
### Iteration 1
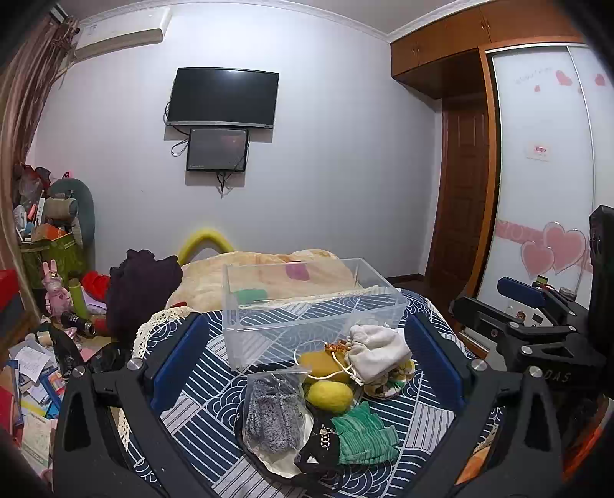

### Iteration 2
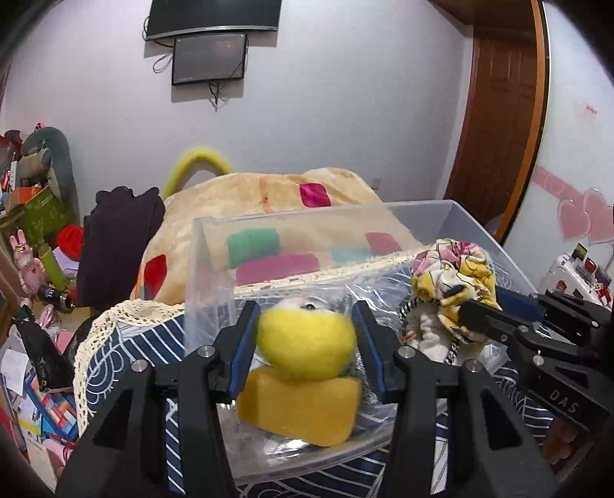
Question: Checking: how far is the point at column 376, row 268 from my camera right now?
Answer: 22.4 cm.

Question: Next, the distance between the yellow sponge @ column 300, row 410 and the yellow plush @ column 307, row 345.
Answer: 3.7 cm.

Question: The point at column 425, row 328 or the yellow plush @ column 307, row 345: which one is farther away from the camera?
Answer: The point at column 425, row 328.

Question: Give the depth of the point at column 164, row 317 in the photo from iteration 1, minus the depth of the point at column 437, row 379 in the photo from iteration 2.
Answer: 28.3 cm.

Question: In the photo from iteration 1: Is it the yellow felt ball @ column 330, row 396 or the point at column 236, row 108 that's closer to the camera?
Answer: The yellow felt ball @ column 330, row 396.

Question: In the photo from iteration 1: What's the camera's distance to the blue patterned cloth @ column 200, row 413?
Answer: 19.4 cm.

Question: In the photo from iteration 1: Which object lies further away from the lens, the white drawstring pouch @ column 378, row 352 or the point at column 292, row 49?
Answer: The point at column 292, row 49.

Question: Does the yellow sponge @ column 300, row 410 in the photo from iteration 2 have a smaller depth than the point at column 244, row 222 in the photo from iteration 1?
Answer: Yep.

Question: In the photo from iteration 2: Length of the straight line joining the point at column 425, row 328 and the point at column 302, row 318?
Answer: 9.4 cm.

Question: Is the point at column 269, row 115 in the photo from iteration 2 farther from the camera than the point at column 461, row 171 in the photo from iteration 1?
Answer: Nope.

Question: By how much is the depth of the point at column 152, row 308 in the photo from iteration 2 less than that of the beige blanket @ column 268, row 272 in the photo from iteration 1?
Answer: 21.4 cm.

